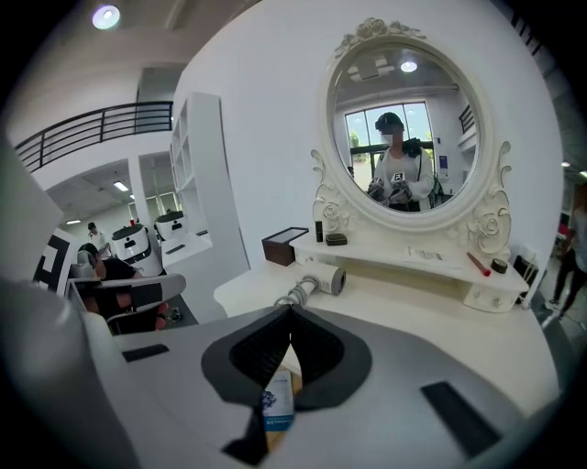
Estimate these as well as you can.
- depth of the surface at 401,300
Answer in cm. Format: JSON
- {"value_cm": 28.0}
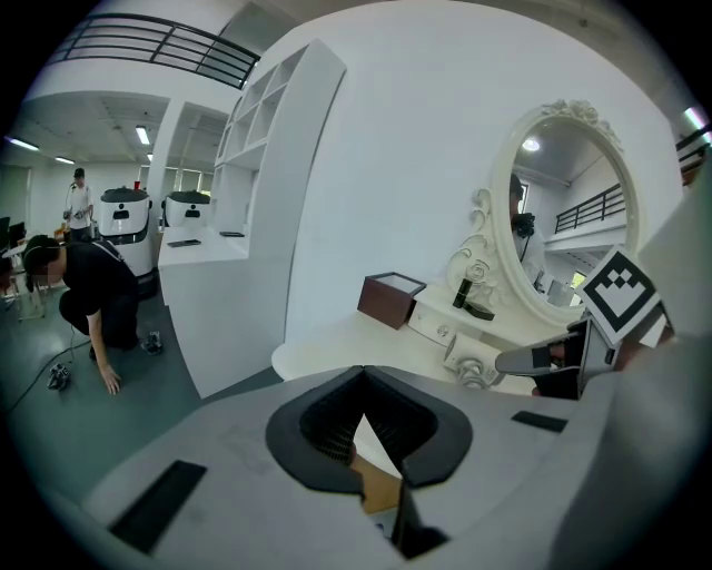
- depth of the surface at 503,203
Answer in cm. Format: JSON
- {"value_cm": 33.2}
